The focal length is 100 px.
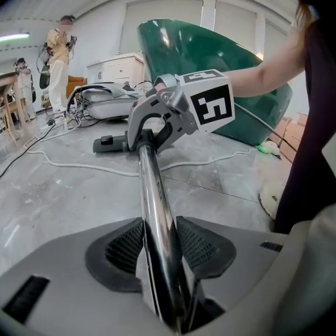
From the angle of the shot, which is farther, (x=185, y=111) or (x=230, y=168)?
(x=230, y=168)

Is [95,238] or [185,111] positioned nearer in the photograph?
[95,238]

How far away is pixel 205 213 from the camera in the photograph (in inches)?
6.78

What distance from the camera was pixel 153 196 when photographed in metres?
0.101

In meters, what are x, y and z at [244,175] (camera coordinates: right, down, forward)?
(0.266, 0.026, 0.302)

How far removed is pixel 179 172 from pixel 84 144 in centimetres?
34.4

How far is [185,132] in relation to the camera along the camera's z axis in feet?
0.640

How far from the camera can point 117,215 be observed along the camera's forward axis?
138 mm

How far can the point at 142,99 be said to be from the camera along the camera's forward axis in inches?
5.53

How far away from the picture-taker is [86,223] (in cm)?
11.3

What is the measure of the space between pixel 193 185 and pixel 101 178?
8.17 inches

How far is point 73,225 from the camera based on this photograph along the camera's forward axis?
0.102 metres

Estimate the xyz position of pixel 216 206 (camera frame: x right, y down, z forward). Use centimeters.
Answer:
(10.0, 7.9, 18.7)

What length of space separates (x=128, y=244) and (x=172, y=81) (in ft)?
0.711

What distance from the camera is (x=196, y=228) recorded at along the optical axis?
0.073 meters

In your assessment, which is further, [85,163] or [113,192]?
[85,163]

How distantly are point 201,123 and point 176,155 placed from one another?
17.3 cm

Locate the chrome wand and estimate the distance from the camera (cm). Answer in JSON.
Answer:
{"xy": [149, 187], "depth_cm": 10.6}
